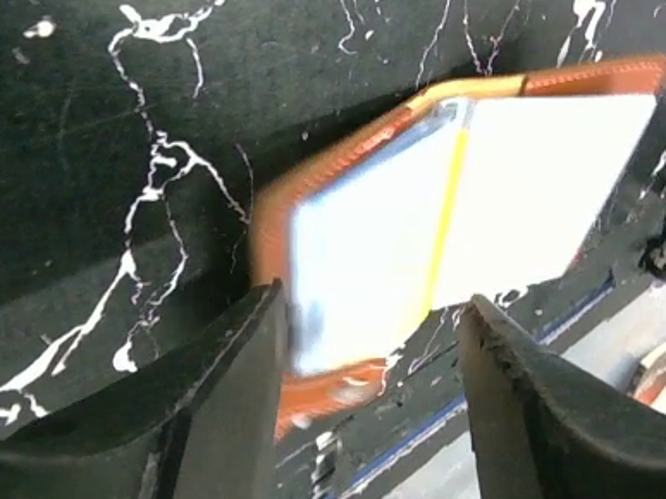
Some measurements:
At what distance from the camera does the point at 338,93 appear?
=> About 16.6 cm from the camera.
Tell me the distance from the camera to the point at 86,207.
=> Approximately 14.1 cm.
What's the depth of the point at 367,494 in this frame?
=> 38.0 cm or so.
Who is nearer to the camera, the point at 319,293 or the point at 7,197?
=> That would be the point at 7,197.
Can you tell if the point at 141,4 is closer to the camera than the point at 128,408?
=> No.
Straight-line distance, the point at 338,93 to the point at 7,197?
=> ~7.8 cm
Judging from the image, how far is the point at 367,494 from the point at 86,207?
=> That's roughly 28.8 cm.
